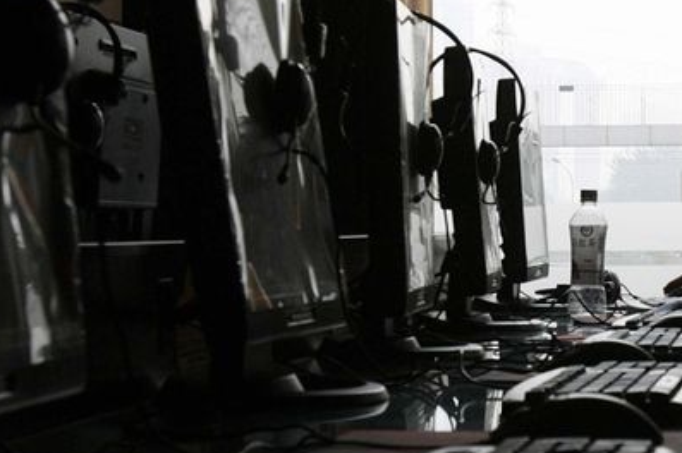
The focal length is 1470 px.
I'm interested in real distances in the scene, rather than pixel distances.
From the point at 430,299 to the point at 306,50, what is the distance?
21.9 inches

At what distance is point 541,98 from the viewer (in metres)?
4.19

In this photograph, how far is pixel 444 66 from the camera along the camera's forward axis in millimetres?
2547

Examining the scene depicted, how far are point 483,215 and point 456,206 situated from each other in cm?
14

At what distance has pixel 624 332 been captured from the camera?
2.25 m

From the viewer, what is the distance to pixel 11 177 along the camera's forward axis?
38.8 inches

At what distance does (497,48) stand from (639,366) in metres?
2.91

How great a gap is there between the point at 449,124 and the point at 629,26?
6.67 ft

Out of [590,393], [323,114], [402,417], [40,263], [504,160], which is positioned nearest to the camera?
[40,263]

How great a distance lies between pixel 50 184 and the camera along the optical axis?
104cm

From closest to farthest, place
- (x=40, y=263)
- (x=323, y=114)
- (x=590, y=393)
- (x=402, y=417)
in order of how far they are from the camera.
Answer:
(x=40, y=263)
(x=590, y=393)
(x=402, y=417)
(x=323, y=114)

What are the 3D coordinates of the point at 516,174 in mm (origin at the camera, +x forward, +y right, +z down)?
(3228, 387, -116)

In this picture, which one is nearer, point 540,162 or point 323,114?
point 323,114

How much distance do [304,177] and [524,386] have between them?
0.36m

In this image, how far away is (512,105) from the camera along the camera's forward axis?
131 inches

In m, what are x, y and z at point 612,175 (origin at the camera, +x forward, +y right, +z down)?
(4.52, 0.85, -0.16)

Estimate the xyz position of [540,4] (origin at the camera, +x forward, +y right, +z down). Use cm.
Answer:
(449, 62, -69)

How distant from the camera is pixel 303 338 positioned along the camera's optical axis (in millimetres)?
1616

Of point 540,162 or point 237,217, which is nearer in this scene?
point 237,217

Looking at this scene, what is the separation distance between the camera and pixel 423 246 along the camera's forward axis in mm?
2121

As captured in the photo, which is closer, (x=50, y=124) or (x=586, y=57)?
(x=50, y=124)

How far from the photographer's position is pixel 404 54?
2.03 m

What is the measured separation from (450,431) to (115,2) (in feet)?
8.88
